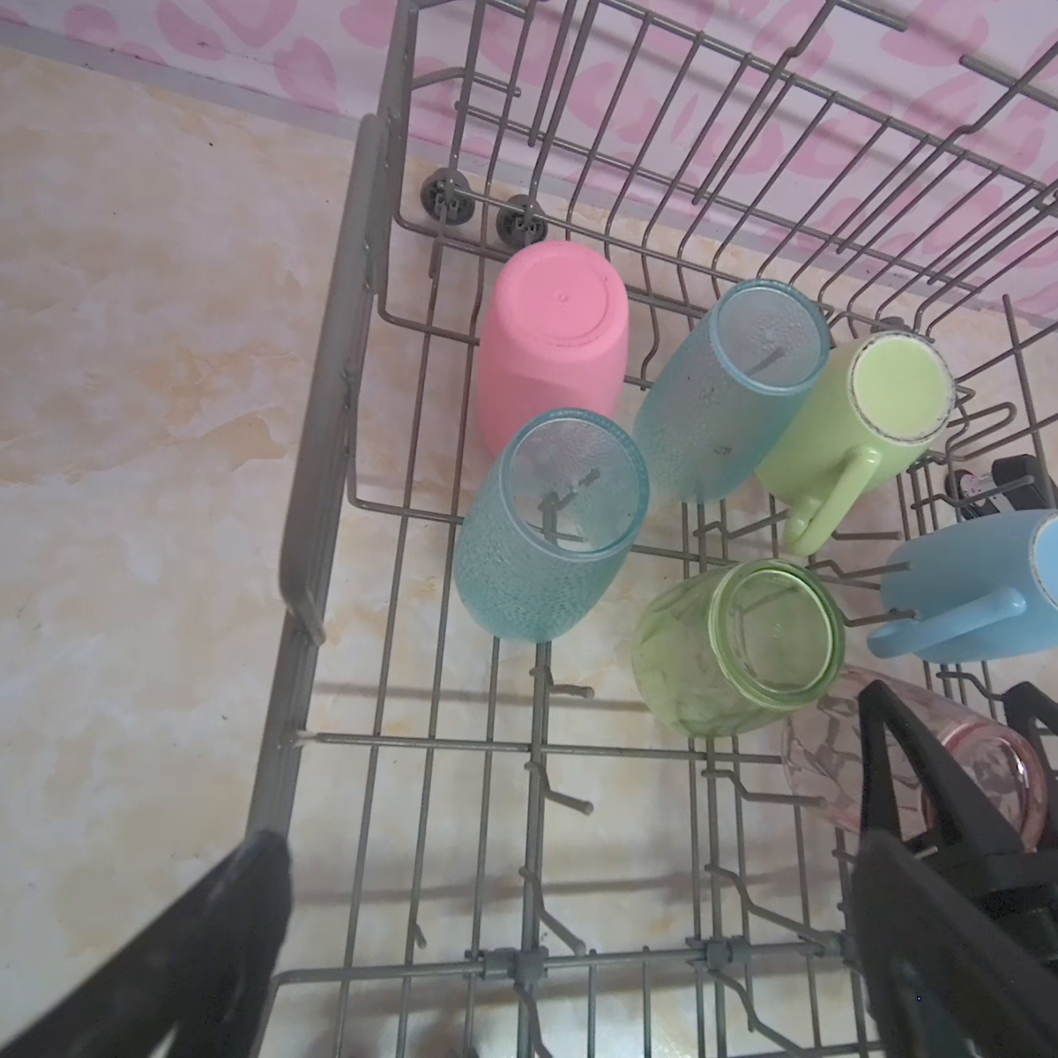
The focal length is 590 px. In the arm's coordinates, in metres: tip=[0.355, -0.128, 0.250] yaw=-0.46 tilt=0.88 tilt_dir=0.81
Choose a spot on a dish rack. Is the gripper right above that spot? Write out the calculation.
Dish rack: pixel (333, 413)
Going straight down, the gripper lands at: (397, 799)
Error right in the picture ≈ -0.044 m
Error up in the picture ≈ 0.089 m
Picture right, in the arm's axes = (cos(yaw), sin(yaw)) = (cos(-0.46), sin(-0.46)) = (0.896, -0.444)
Picture up, in the arm's axes = (-sin(yaw), cos(yaw)) = (0.444, 0.896)
Move = error right * picture right + error up * picture up = -0.044 * (0.896, -0.444) + 0.089 * (0.444, 0.896) = (0.000, 0.099) m
Goal = tip + move = (0.355, -0.128) + (0.000, 0.099) = (0.355, -0.029) m
Length of the move = sqrt(0.000^2 + 0.099^2) = 0.099 m
Lined up (within 0.02 m)? 0.099 >= 0.02, so no
